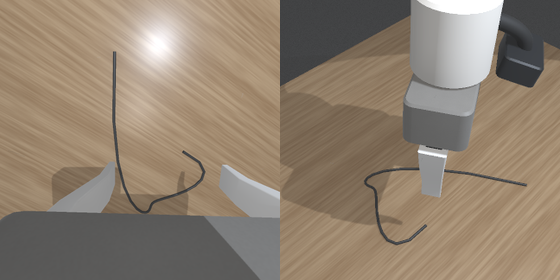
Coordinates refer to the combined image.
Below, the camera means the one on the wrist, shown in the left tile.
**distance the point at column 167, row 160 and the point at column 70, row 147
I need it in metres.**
roughly 0.129 metres

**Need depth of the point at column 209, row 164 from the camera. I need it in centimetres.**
roughly 22.4 centimetres

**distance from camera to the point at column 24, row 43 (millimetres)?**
roughly 179 millimetres

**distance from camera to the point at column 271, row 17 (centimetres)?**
roughly 18.2 centimetres

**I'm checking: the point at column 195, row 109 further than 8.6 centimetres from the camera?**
yes

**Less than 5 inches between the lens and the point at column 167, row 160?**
no

